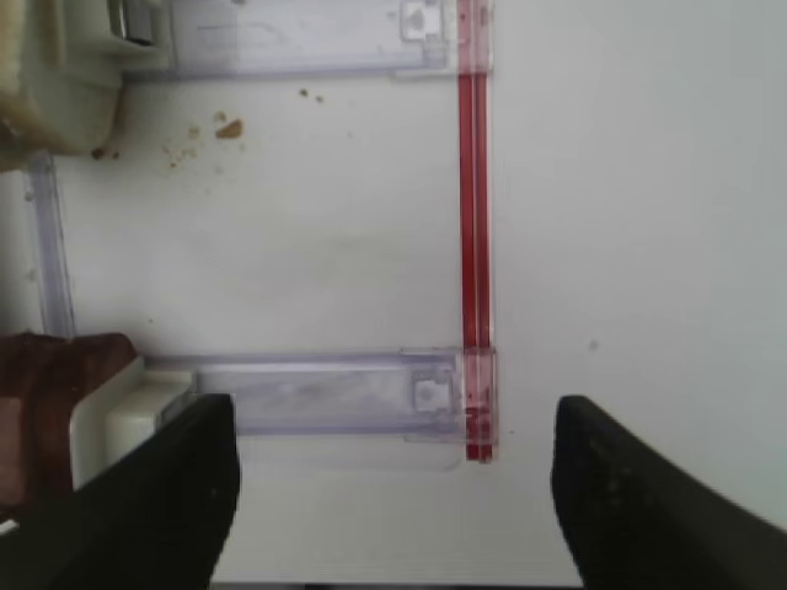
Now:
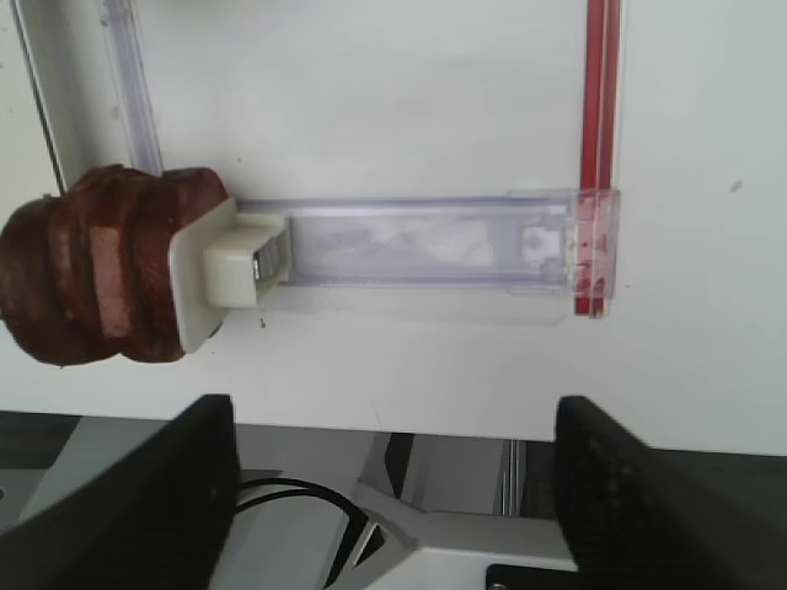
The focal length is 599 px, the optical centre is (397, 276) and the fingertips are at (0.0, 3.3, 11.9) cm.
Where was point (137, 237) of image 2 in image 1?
[39, 407]
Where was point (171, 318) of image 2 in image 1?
[67, 485]
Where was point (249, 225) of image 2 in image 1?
[155, 383]
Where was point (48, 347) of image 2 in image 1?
out of view
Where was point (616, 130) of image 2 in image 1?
[490, 297]
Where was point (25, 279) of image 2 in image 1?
out of view
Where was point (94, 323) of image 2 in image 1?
out of view
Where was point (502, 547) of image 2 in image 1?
out of view
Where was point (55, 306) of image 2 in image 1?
out of view
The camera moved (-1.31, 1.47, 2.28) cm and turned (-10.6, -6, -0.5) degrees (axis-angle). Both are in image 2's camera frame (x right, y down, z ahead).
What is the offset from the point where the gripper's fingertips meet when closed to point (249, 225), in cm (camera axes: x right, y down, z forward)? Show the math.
In image 1: (155, 383)
Lens distortion: small
Corrected for the turn = (155, 383) rotated by (10.6, 6, 0.5) degrees = (228, 267)
Shift in y = 267 − 225 = 42 px
Pixels from centre = 267 − 276 = -9 px
Depth = (focal length × move down − pixels from centre × move ahead) / shift = (599 × 1.47 − (-9) × 2.28) / 42 = (880.53 − (-20.52)) / 42 = 901.05 / 42 = 21.5 cm
Right of the camera = (x − centre x) × depth / focal length = (249 − 397) × 21.5 / 599 = -5.3 cm
Down from the camera = (y − centre y) × depth / focal length = (225 − 276) × 21.5 / 599 = -1.8 cm
Offset = (right, down, depth) − fingertips = (-5.3, -1.8, 21.5) − (0.0, 3.3, 11.9) = (-5.3, -5.1, 9.6) cm
If I closed now, would that point be between the fingertips? no
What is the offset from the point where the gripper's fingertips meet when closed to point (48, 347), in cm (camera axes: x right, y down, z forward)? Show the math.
In image 1: out of view, so can't triangulate
Depth by eye ≈ 18.0 cm
Right of the camera = (x − centre x) × depth / focal length = (48 − 397) × 18.0 / 599 = -10.5 cm
Down from the camera = (y − centre y) × depth / focal length = (347 − 276) × 18.0 / 599 = 2.1 cm
Offset = (right, down, depth) − fingertips = (-10.5, 2.1, 18.0) − (0.0, 3.3, 11.9) = (-10.5, -1.2, 6.1) cm
If I closed now, would that point be between the fingertips? no
